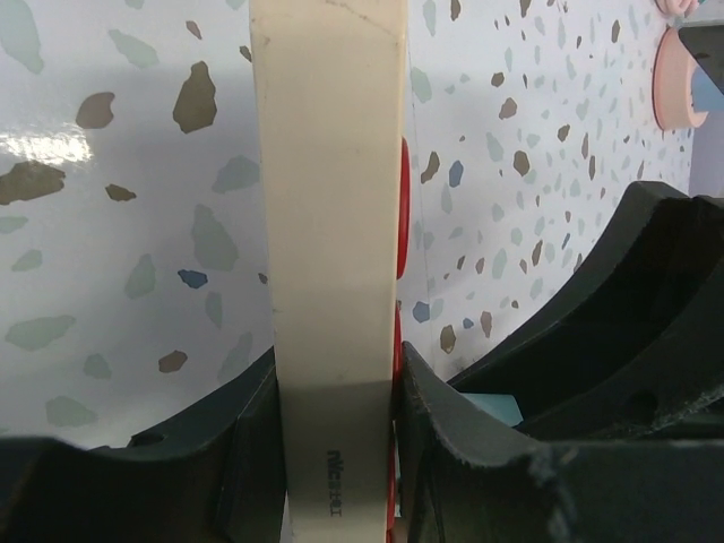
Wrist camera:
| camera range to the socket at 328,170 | 8.8 centimetres |
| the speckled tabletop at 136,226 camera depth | 14.8 centimetres |
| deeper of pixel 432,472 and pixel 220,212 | pixel 220,212 |
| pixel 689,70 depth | 41.4 centimetres |
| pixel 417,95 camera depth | 22.5 centimetres |
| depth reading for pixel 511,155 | 28.8 centimetres |
